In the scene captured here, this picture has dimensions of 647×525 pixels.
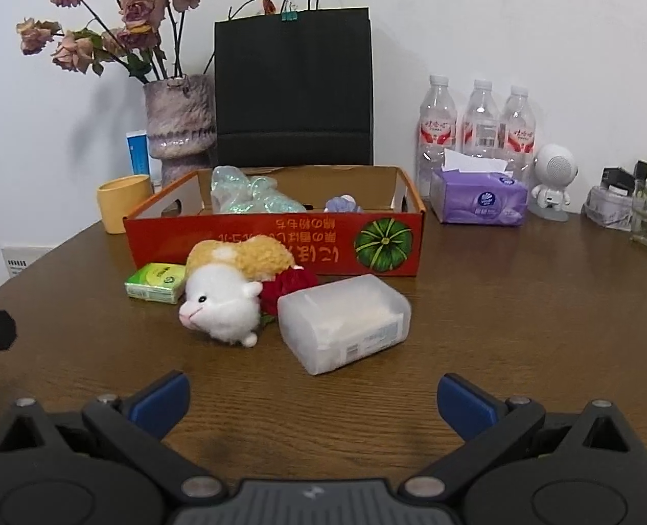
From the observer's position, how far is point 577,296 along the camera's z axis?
0.357 meters

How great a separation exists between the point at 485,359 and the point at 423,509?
10.15 inches

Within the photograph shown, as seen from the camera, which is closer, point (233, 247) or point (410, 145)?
point (233, 247)

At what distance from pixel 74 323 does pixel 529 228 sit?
2.077ft

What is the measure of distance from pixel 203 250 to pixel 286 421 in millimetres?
176

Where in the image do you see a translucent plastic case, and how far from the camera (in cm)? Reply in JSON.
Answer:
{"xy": [344, 322], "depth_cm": 26.4}

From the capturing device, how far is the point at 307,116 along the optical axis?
56.4 cm

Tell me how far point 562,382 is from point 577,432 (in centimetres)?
22.7

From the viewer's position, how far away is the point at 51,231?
92.8 centimetres

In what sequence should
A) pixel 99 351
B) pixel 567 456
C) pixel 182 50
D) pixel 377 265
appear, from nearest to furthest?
pixel 567 456 < pixel 99 351 < pixel 377 265 < pixel 182 50

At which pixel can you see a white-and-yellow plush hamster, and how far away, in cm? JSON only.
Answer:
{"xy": [232, 293], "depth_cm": 28.4}

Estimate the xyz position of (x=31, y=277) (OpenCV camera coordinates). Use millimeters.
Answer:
(-424, 14, 433)

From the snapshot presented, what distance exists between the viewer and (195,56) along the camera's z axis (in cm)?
66.0

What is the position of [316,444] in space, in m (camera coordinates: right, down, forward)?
(-0.004, 0.109, 0.211)

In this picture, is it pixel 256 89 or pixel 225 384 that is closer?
pixel 225 384

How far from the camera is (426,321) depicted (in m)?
0.326

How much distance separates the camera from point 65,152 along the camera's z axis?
0.807 meters

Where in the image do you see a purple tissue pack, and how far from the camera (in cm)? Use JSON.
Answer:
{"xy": [480, 197], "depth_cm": 52.5}

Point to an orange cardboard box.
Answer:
[231, 235]

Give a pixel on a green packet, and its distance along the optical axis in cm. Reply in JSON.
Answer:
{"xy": [156, 282], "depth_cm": 36.0}

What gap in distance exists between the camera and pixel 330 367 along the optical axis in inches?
10.38

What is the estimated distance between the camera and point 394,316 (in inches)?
10.81
